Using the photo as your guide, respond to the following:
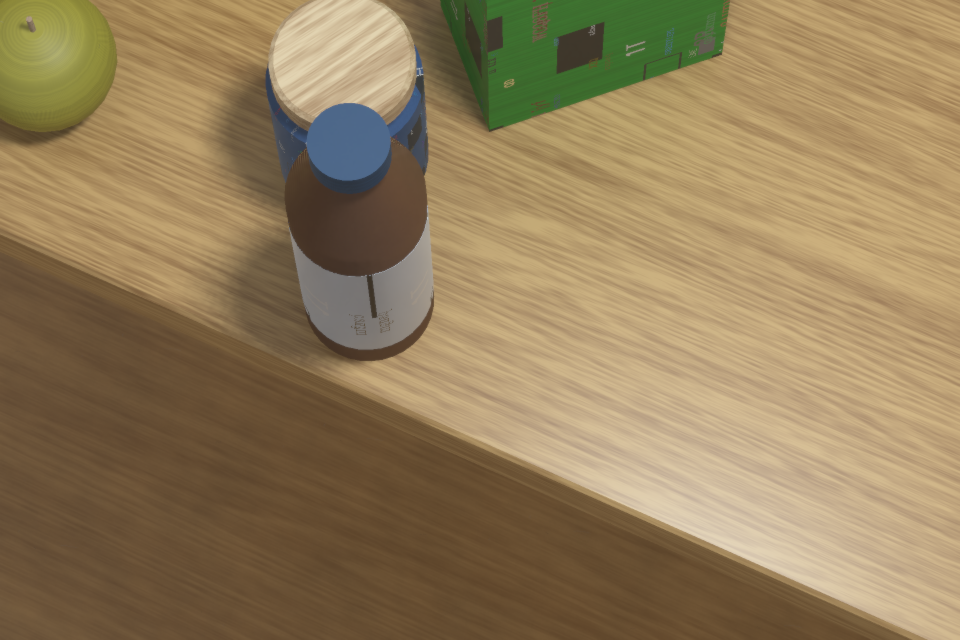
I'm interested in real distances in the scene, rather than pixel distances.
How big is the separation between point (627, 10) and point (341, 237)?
16.5 cm

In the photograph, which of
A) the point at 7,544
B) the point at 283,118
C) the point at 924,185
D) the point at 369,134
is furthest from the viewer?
the point at 7,544

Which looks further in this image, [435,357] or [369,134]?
[435,357]

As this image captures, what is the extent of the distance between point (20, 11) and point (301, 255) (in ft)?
0.568

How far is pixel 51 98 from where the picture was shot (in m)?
1.272

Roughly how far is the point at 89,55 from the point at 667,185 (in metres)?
0.242

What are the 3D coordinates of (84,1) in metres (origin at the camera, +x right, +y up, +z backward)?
(-0.161, 0.129, -1.286)

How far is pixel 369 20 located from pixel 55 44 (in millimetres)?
138

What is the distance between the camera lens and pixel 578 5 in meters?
1.223

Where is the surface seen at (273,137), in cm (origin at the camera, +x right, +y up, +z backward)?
(-8.6, 7.6, -131.2)

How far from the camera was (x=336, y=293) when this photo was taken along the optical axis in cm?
120.7

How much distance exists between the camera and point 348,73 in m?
1.209

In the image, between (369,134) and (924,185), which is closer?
(369,134)

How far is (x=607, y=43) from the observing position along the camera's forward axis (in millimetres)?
1268

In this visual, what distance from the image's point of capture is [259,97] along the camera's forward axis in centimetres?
131.8

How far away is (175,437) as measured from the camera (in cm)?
213.0

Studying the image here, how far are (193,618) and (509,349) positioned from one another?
85.3 cm

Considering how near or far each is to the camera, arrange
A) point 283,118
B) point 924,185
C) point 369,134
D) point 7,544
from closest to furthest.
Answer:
point 369,134 → point 283,118 → point 924,185 → point 7,544

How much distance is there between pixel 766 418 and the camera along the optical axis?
4.168 feet

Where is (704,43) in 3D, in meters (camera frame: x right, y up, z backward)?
(0.093, 0.114, -1.303)

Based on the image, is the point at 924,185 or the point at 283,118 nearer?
the point at 283,118

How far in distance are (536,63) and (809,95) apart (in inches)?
5.01

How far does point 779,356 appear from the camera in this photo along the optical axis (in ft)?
4.196
